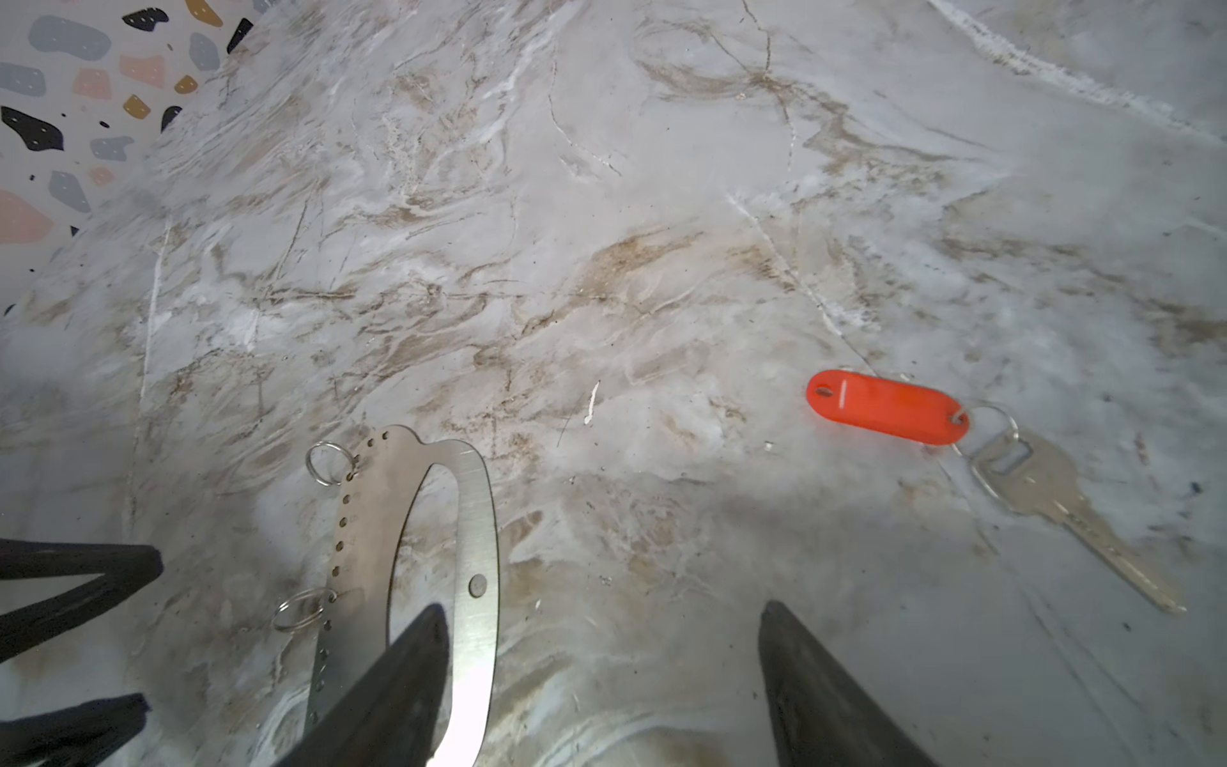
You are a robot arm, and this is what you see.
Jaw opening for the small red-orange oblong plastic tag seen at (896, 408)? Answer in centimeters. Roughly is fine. 2 cm
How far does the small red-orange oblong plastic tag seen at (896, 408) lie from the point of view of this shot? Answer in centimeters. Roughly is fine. 15 cm
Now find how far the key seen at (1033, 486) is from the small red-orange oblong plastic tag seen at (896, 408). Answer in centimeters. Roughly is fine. 4 cm
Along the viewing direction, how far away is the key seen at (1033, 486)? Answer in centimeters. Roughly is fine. 13 cm
